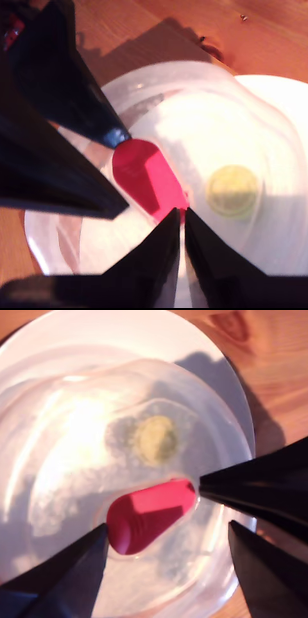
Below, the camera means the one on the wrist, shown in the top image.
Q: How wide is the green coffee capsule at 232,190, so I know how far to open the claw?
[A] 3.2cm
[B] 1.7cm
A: A
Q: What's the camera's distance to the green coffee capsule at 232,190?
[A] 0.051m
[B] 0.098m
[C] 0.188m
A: C
